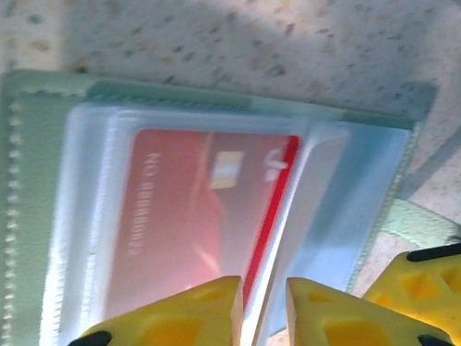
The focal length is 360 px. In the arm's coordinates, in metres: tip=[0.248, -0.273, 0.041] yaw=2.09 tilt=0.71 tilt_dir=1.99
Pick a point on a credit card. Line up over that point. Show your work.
Credit card: pixel (195, 221)
Where the gripper would land: (207, 241)
Offset right in the picture: about -0.003 m
Offset up in the picture: about 0.010 m
Picture right, in the arm's axes = (cos(yaw), sin(yaw)) = (cos(2.09), sin(2.09)) = (-0.496, 0.868)
Picture up, in the arm's axes = (-sin(yaw), cos(yaw)) = (-0.868, -0.496)
Move = offset right * picture right + offset up * picture up = -0.003 * (-0.496, 0.868) + 0.010 * (-0.868, -0.496) = (-0.007, -0.008) m
Goal = tip + move = (0.248, -0.273) + (-0.007, -0.008) = (0.241, -0.281) m
Distance to move = sqrt((-0.007)^2 + (-0.008)^2) = 0.011 m
Lined up before moving (within 0.02 m)? 0.011 < 0.02, so yes
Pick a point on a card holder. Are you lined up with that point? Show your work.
Card holder: pixel (22, 221)
Where the gripper would land: (207, 241)
Offset right in the picture: about -0.041 m
Offset up in the picture: about 0.027 m
Picture right, in the arm's axes = (cos(yaw), sin(yaw)) = (cos(2.09), sin(2.09)) = (-0.496, 0.868)
Picture up, in the arm's axes = (-sin(yaw), cos(yaw)) = (-0.868, -0.496)
Move = offset right * picture right + offset up * picture up = -0.041 * (-0.496, 0.868) + 0.027 * (-0.868, -0.496) = (-0.003, -0.049) m
Goal = tip + move = (0.248, -0.273) + (-0.003, -0.049) = (0.245, -0.322) m
Distance to move = sqrt((-0.003)^2 + (-0.049)^2) = 0.049 m
Lined up (within 0.02 m)? 0.049 >= 0.02, so no
